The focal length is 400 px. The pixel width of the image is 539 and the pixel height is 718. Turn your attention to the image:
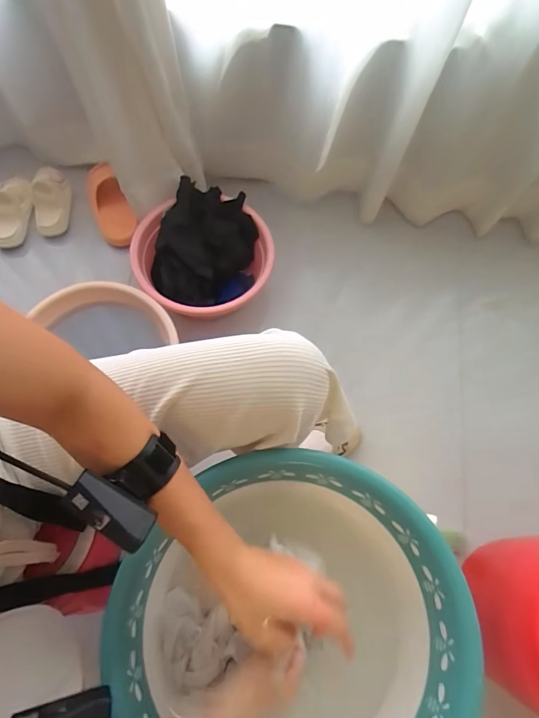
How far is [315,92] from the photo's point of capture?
2.675 feet

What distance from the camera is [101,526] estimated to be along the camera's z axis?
28.6cm

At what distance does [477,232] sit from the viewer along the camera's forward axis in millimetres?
1109

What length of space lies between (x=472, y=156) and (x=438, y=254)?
0.274 meters

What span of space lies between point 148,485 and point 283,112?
2.669 ft

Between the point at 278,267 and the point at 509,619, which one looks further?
the point at 278,267

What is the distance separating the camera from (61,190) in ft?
3.189

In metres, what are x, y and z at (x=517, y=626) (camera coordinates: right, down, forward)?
(0.334, 0.366, 0.537)

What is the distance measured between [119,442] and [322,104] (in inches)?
31.76

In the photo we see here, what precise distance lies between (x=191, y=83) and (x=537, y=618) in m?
1.028

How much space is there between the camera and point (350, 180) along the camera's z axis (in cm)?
101.2

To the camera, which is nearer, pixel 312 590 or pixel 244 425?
pixel 312 590

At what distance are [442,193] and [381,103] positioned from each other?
0.920ft

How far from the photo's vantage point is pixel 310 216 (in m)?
1.093

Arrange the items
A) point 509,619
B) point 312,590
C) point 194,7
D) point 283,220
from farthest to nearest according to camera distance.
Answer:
point 283,220
point 194,7
point 509,619
point 312,590

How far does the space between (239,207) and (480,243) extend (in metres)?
0.665

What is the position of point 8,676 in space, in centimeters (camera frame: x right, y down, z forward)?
(-27.2, 33.0, 37.2)

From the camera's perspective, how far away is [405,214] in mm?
1092

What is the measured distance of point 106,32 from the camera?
68.7cm

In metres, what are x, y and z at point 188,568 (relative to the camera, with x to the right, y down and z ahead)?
(-0.106, 0.271, 0.487)

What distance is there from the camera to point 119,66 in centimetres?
73.3

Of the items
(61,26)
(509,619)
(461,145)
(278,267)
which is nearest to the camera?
(509,619)

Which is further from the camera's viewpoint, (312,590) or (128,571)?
(128,571)
